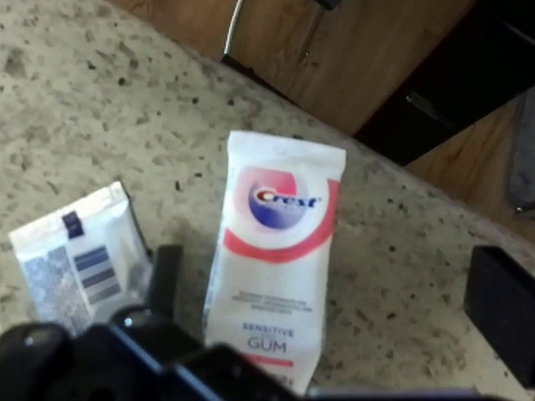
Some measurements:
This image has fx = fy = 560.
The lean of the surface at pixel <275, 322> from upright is 73°.
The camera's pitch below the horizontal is 79°.
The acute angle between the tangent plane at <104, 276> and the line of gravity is 86°.
